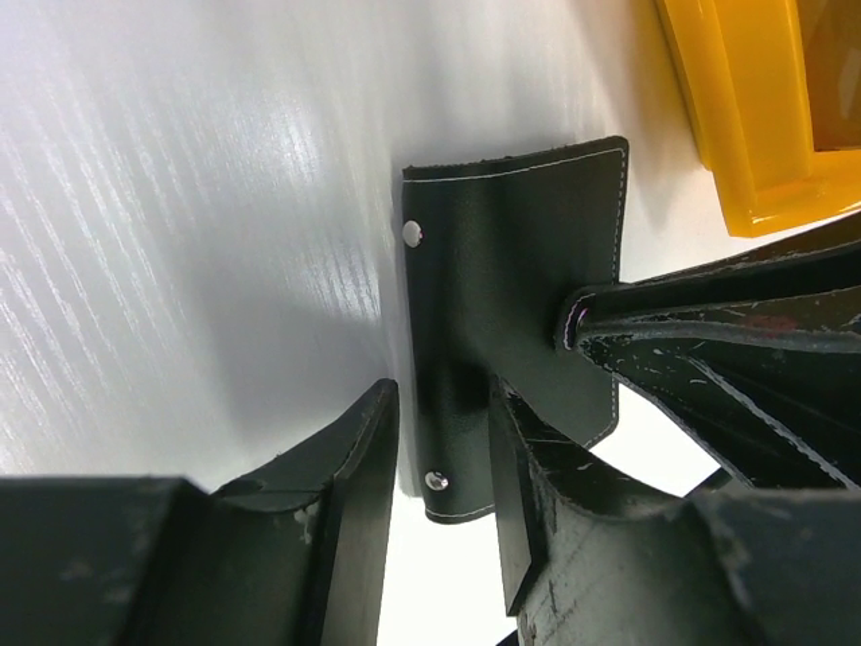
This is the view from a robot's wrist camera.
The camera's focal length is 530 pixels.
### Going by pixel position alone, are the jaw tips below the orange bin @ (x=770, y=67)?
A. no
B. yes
B

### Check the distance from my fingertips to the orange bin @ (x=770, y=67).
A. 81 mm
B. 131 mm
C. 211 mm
B

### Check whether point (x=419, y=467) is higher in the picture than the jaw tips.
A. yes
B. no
B

